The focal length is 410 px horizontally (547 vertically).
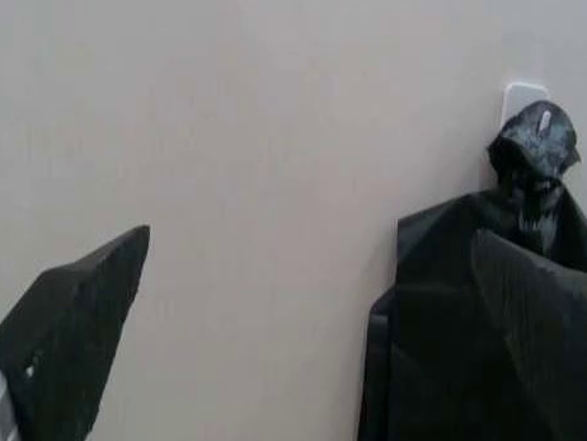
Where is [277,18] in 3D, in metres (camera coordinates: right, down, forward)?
(-0.017, -0.158, 0.435)

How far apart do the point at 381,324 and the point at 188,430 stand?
23.0cm

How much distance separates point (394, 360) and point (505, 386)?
130 mm

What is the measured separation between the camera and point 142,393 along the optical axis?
438 mm

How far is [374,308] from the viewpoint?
0.46 m

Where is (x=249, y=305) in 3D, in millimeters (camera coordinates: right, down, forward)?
(-48, 70, 449)

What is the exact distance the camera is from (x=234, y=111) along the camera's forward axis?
435mm

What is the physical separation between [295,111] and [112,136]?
0.627ft

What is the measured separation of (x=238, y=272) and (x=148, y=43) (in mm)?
199

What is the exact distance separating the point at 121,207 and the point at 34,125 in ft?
0.34

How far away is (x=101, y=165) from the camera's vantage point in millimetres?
419

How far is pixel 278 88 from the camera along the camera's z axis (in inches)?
17.33

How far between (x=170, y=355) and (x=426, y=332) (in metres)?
0.28

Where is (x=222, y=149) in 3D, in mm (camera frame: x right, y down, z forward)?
(-74, -56, 436)

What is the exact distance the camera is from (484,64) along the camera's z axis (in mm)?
468

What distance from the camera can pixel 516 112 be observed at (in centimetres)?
47.2

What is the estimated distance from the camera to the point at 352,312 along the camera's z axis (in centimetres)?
46.5

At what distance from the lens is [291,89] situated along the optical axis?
44.2 cm
